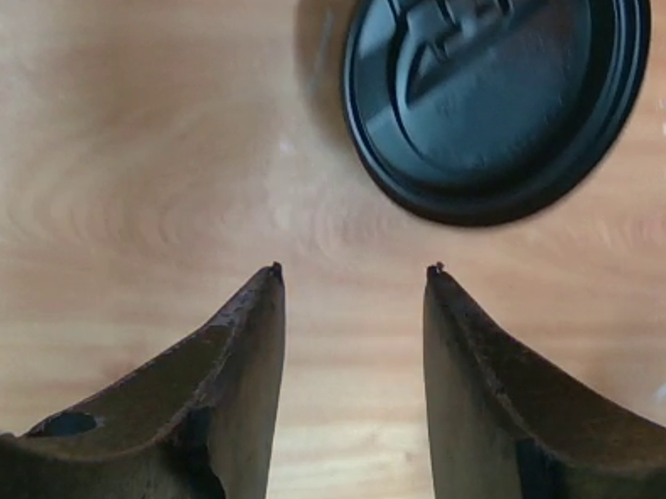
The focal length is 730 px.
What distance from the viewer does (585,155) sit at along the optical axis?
0.688 ft

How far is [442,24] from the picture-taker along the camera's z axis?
19.0 cm

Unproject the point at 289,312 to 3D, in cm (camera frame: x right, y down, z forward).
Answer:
(-1.3, 1.8, 21.7)

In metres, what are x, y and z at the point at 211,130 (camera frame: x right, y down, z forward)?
(-0.031, -0.031, 0.188)

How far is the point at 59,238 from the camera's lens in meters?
0.187

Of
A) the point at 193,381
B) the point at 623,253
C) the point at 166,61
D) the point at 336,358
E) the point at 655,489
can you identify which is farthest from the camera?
the point at 623,253

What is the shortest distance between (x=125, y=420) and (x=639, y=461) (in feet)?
0.163

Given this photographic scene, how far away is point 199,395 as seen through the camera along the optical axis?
0.281ft

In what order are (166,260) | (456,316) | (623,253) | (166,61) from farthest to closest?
(623,253) > (166,260) > (166,61) > (456,316)

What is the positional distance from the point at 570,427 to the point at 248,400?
41mm

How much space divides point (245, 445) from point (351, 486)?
16.5cm

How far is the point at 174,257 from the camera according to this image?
199 millimetres

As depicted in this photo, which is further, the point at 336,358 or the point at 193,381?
the point at 336,358

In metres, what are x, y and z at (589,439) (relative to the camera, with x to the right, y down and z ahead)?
(0.024, 0.018, 0.069)

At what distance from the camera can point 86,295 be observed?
0.642 feet

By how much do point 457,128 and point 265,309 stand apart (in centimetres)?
10.6

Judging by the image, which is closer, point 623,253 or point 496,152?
point 496,152

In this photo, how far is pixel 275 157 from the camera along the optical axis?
0.644 ft

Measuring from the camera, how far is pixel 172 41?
6.95 inches

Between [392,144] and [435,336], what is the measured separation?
0.288 feet

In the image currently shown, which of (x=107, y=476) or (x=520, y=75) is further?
(x=520, y=75)

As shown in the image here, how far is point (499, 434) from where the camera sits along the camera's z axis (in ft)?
0.242

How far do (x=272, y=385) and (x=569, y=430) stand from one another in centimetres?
6.1
